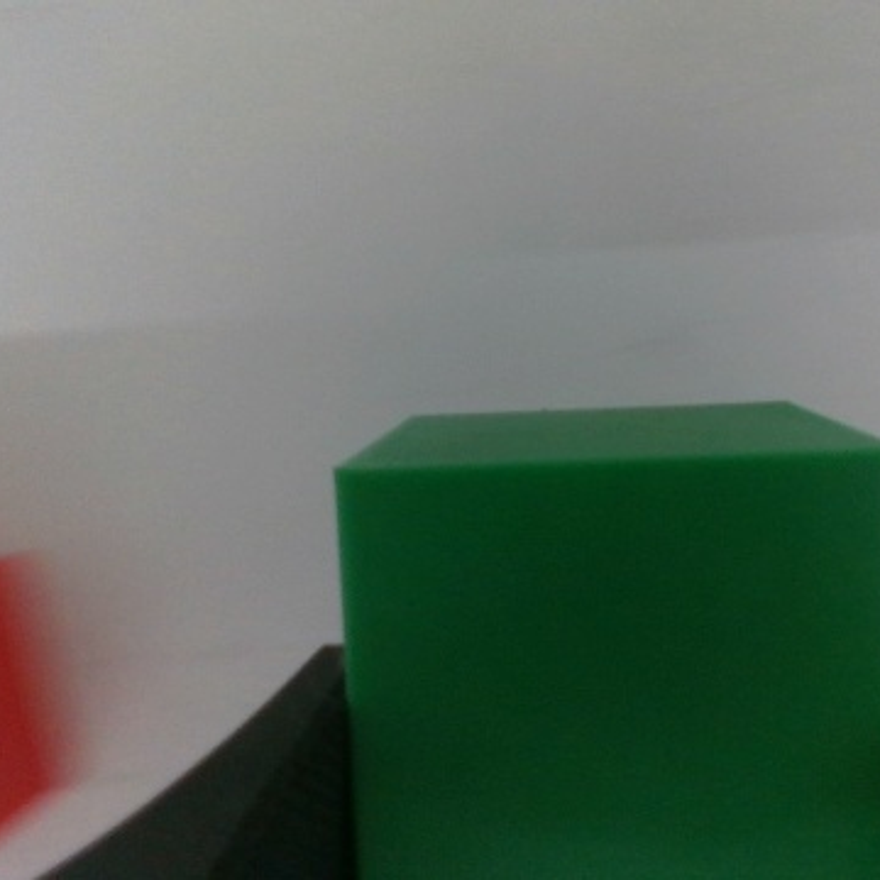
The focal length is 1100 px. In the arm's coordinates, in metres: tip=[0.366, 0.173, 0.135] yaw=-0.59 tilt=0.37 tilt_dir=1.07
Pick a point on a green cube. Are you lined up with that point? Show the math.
Green cube: at (617, 639)
Going straight down, the gripper lands at: (619, 733)
Error right in the picture ≈ -0.001 m
Error up in the picture ≈ 0.010 m
Picture right, in the arm's axes = (cos(yaw), sin(yaw)) = (cos(-0.59), sin(-0.59)) = (0.831, -0.556)
Picture up, in the arm's axes = (-sin(yaw), cos(yaw)) = (0.556, 0.831)
Move = error right × picture right + error up × picture up = -0.001 × (0.831, -0.556) + 0.010 × (0.556, 0.831) = (0.005, 0.009) m
New position = tip + move = (0.366, 0.173) + (0.005, 0.009) = (0.371, 0.182) m
Distance to move = √(0.005² + 0.009²) = 0.010 m
Lined up (within 0.02 m)? 0.010 < 0.02, so yes
